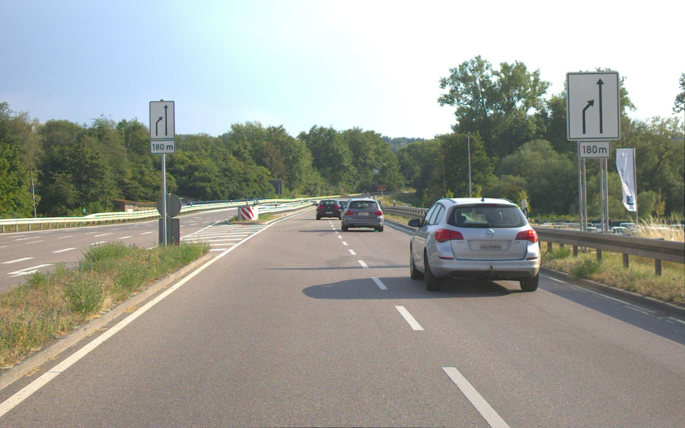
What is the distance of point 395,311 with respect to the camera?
1596 centimetres

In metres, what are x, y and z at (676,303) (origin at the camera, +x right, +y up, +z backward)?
(4.48, -1.25, -16.28)

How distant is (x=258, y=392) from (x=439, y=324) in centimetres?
538

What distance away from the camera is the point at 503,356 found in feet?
38.4

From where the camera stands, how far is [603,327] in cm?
1435

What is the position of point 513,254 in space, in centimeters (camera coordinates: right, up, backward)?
(254, -65, -1791)

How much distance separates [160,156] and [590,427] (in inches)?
861

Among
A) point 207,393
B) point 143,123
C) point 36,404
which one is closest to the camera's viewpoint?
point 36,404

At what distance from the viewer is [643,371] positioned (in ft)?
35.5

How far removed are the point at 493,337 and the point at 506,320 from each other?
72.1 inches

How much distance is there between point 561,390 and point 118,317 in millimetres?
6404

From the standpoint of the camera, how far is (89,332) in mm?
12618

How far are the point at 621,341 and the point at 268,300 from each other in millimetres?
6248

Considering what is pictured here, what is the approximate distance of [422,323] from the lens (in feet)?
48.2

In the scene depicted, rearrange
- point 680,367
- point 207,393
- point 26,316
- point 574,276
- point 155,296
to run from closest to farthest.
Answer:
point 207,393 < point 680,367 < point 26,316 < point 155,296 < point 574,276

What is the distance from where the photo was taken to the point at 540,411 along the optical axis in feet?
28.7

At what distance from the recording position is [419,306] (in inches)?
666

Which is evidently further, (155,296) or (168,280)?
(168,280)

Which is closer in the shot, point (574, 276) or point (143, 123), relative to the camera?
point (574, 276)

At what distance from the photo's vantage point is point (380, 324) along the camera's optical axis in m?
14.4

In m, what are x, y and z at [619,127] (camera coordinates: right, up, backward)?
(6.54, 1.91, -28.62)

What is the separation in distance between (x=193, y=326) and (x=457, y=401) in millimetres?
5715

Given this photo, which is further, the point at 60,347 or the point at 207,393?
the point at 60,347
